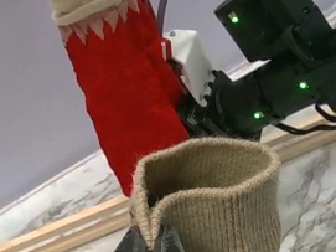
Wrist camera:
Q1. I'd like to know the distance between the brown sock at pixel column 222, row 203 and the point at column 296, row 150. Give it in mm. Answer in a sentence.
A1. The point at column 296, row 150 lies at a distance from the brown sock at pixel column 222, row 203 of about 517 millimetres.

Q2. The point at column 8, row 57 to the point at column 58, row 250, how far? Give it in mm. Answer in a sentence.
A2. As the crow flies, the point at column 8, row 57 to the point at column 58, row 250 is 276 millimetres.

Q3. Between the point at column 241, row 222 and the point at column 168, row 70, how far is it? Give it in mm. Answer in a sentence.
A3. The point at column 168, row 70 and the point at column 241, row 222 sit about 333 millimetres from each other.

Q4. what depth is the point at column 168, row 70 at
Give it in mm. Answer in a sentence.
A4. The range from the camera to the point at column 168, row 70 is 465 millimetres.

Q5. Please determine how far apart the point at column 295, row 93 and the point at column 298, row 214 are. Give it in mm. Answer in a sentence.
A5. The Euclidean distance from the point at column 295, row 93 to the point at column 298, row 214 measures 165 millimetres.

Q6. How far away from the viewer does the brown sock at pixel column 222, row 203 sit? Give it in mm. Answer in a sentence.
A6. The distance from the camera to the brown sock at pixel column 222, row 203 is 140 millimetres.

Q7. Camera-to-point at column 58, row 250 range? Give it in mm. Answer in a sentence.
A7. The point at column 58, row 250 sits 615 millimetres from the camera.

